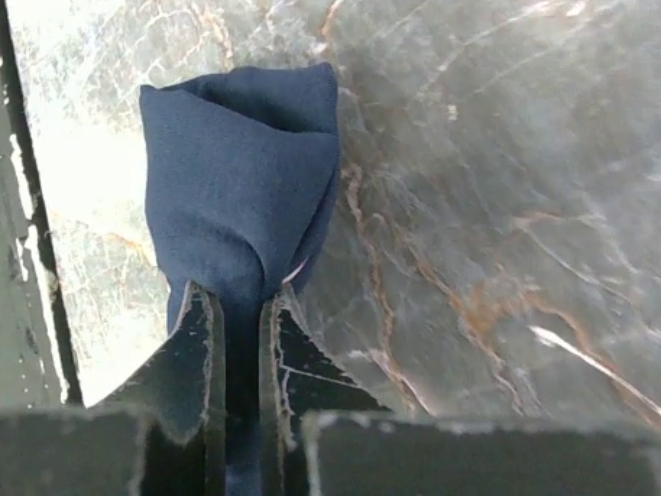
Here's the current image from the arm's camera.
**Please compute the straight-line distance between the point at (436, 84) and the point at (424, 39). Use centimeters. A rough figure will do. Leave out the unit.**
1

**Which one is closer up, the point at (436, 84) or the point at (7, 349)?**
point at (436, 84)

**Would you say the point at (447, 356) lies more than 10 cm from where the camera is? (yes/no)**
Yes.

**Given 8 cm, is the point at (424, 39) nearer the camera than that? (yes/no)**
No.

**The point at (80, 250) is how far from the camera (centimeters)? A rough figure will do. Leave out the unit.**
20

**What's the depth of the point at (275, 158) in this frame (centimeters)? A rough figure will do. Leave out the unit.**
13

